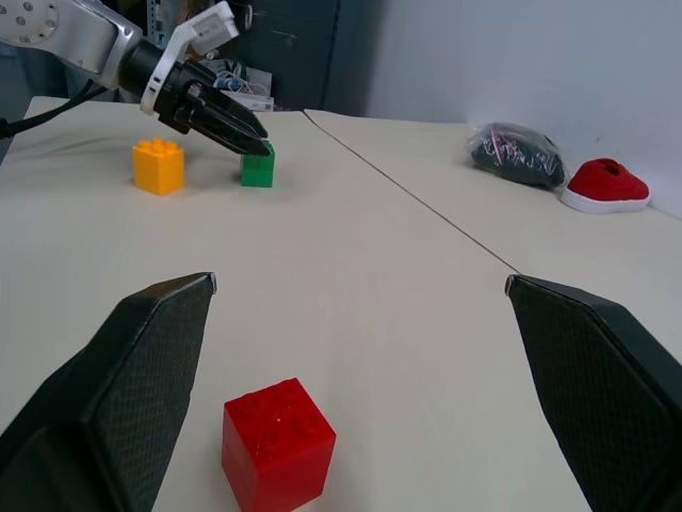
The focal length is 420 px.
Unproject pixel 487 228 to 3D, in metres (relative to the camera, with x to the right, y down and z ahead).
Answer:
(0.152, -0.026, 0.426)

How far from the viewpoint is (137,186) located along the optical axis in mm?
371

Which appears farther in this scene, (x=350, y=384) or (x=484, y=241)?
(x=484, y=241)

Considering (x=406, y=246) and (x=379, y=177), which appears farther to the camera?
(x=379, y=177)

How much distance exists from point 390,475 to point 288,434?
2.22 inches

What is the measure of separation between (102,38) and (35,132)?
0.568ft

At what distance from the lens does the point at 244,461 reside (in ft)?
0.47

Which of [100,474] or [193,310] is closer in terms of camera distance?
[100,474]

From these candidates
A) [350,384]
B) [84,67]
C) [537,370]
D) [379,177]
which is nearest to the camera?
[537,370]

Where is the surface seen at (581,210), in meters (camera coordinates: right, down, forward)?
(0.317, -0.057, 0.545)

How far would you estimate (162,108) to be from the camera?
36.3 cm

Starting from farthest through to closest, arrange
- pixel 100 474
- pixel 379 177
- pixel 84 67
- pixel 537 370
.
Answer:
pixel 379 177 → pixel 84 67 → pixel 537 370 → pixel 100 474

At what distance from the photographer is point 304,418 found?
0.15m

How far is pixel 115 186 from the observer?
1.209ft

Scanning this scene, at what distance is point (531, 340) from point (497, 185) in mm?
527

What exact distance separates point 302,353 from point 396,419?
6.1 cm

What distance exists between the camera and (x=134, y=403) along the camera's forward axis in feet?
0.20

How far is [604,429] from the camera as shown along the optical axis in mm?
66

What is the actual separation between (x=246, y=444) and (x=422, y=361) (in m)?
0.12

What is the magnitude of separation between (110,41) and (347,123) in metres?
0.45

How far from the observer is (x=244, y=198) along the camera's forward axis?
38.9 centimetres

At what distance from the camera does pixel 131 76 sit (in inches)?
14.03

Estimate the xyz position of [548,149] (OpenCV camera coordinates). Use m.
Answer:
(0.306, -0.152, 0.609)
